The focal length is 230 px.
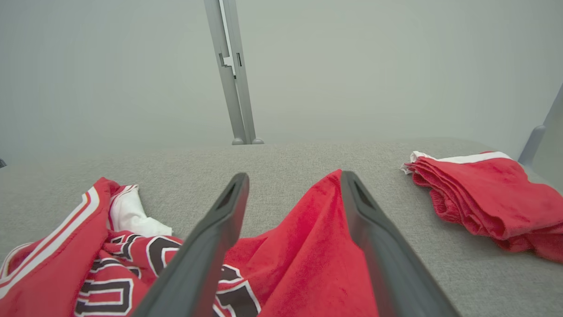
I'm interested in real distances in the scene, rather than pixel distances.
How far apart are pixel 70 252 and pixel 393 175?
369 millimetres

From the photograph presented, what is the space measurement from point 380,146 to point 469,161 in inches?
5.42

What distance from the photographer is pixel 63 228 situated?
0.686ft

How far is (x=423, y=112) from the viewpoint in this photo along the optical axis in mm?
700

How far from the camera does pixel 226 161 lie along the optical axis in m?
0.387

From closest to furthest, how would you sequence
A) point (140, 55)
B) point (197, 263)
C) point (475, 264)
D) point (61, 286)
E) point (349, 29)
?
point (197, 263) < point (61, 286) < point (475, 264) < point (349, 29) < point (140, 55)

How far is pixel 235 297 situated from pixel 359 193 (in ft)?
0.426

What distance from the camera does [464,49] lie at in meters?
0.606

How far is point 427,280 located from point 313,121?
27.27 inches

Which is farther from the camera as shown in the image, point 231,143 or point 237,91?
point 231,143

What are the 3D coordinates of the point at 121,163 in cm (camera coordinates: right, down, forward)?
(-29.2, 0.9, 41.7)

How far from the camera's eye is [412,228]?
23.8 centimetres

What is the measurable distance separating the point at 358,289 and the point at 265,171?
212 mm

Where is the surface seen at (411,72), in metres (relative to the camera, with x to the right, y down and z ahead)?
(0.370, -0.244, 0.644)

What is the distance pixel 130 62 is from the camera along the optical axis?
676 millimetres

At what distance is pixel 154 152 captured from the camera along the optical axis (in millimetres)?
448

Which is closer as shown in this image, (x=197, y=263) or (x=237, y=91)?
(x=197, y=263)

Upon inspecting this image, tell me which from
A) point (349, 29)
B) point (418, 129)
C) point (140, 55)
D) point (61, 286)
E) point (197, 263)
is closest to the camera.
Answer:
point (197, 263)

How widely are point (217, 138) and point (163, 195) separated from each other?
1.636 feet

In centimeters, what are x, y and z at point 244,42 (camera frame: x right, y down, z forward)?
(-10.2, -31.6, 62.6)

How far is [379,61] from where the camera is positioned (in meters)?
0.632

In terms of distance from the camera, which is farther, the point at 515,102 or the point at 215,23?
the point at 515,102

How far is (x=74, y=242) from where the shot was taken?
0.653ft
